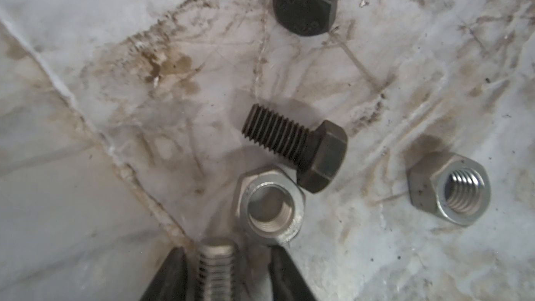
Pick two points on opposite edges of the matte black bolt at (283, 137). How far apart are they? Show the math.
Real span: about 3.3 cm
Endpoints: (246, 119), (340, 166)
Span in pixels = sqrt((340 - 246)^2 + (166 - 119)^2) = 105 px
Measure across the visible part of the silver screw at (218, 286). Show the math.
Real span: about 1.4 cm
Endpoints: (196, 285), (237, 287)
Span in pixels = sqrt((237 - 196)^2 + (287 - 285)^2) = 41 px
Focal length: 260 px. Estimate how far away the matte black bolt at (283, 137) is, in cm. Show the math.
Depth = focal length * real span / span in pixels = 260 * 3.3 / 105 = 8.2 cm
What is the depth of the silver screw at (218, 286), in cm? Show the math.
Depth = focal length * real span / span in pixels = 260 * 1.4 / 41 = 8.9 cm
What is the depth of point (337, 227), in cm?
10.2
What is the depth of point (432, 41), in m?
0.111
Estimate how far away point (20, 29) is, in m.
0.093
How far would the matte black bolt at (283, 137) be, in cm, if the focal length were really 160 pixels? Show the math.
Depth = focal length * real span / span in pixels = 160 * 3.3 / 105 = 5.0 cm
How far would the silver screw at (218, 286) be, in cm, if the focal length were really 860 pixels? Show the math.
Depth = focal length * real span / span in pixels = 860 * 1.4 / 41 = 29.4 cm
